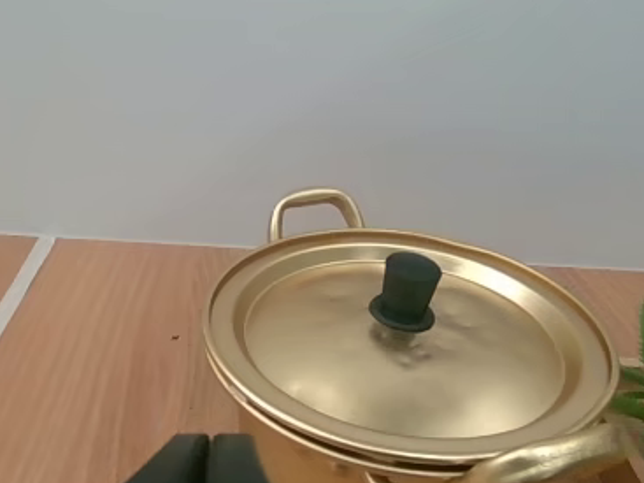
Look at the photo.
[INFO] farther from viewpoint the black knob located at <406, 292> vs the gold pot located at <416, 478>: The black knob
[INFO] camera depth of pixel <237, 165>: 46.8cm
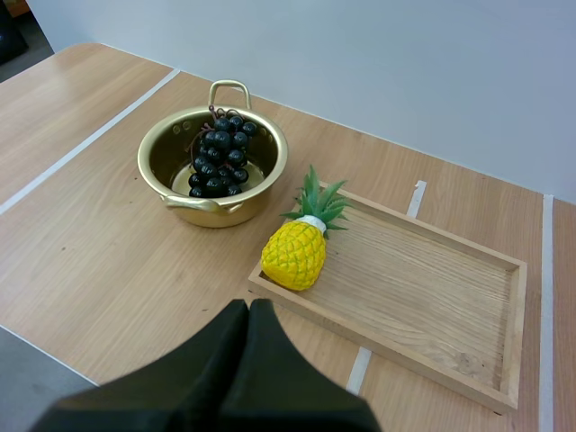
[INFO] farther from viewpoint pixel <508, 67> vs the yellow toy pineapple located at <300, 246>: Pixel <508, 67>
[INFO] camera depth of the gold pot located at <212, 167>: 39.1cm
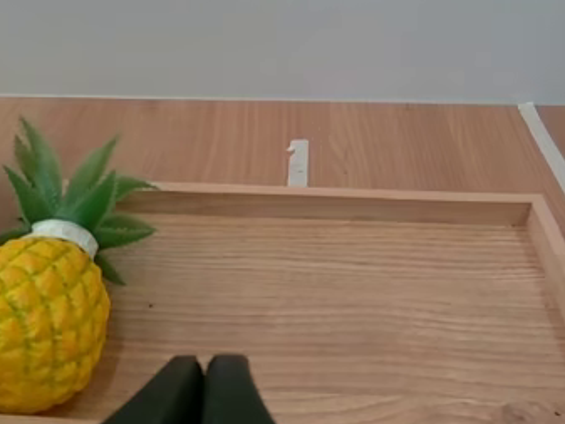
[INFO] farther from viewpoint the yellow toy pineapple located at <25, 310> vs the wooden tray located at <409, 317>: The wooden tray
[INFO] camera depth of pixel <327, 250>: 32.8cm
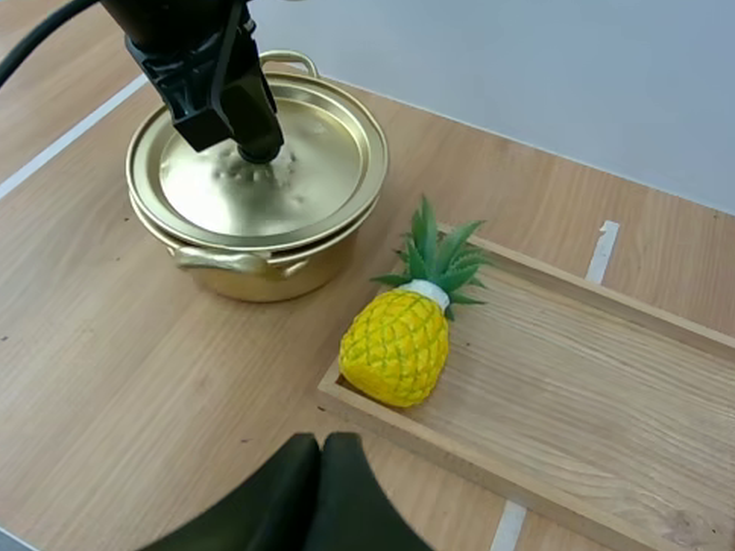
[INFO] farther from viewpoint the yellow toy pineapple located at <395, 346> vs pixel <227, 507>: The yellow toy pineapple located at <395, 346>
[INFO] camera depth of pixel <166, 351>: 39.0cm
